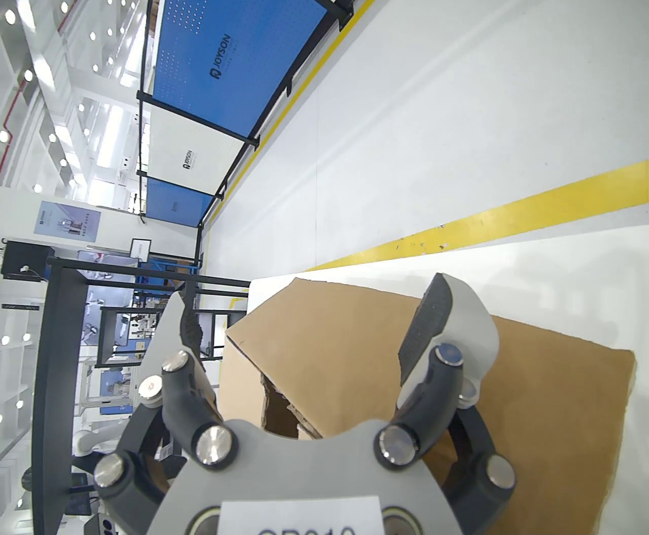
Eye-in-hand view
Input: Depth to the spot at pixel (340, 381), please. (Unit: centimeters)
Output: 15.4
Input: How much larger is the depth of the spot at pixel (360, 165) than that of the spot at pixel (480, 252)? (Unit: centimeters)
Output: 108.2
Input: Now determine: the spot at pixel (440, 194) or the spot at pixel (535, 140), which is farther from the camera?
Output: spot at pixel (440, 194)
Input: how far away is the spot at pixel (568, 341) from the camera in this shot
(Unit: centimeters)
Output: 14.2
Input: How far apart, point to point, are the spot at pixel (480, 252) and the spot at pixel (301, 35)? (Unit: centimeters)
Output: 217.1
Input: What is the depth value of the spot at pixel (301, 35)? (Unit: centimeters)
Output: 162.7
